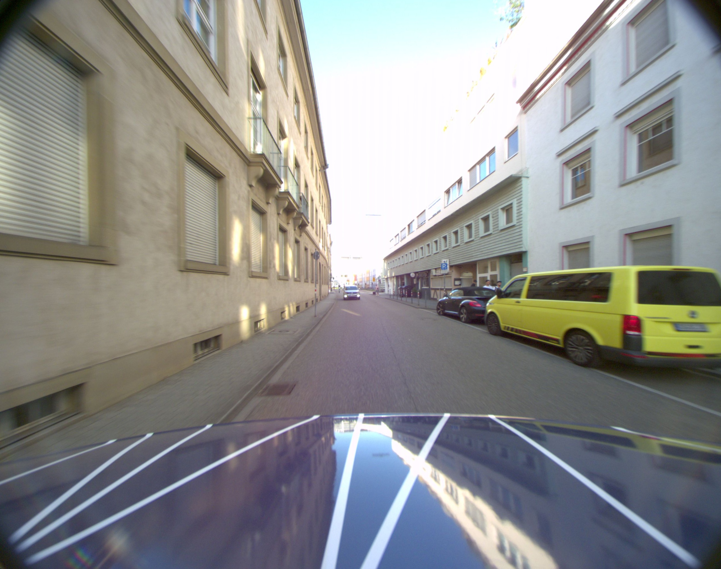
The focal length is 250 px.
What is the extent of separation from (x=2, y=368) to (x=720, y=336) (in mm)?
8783

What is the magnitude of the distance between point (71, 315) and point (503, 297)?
8.61 meters

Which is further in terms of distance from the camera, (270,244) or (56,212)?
(270,244)

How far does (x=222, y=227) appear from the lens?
5.70 meters

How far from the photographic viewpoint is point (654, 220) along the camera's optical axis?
6523mm

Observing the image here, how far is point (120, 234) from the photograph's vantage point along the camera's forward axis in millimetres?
3251

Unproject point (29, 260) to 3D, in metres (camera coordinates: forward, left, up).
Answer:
(2.32, 3.04, 0.25)

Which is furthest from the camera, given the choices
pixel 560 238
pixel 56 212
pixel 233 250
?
pixel 560 238

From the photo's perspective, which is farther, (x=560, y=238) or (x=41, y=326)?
(x=560, y=238)

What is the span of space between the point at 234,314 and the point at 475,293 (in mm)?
8758

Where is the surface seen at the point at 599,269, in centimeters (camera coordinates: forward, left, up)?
(806, -755, 56)

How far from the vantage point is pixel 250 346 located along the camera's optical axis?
6.66 m

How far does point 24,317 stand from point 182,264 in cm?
228

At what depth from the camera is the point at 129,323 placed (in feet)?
11.1

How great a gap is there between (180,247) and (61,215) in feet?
5.28

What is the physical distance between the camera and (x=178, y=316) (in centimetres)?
430

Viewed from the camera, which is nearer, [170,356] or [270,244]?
[170,356]

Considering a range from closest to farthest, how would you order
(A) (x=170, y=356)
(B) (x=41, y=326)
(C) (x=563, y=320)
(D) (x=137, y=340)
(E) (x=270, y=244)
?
(B) (x=41, y=326) < (D) (x=137, y=340) < (A) (x=170, y=356) < (C) (x=563, y=320) < (E) (x=270, y=244)

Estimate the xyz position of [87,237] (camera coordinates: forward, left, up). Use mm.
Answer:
(2867, 3110, 562)

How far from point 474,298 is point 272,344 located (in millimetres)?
7625

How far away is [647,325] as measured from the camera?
12.8 feet

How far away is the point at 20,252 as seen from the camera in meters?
2.43

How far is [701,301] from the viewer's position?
388 centimetres
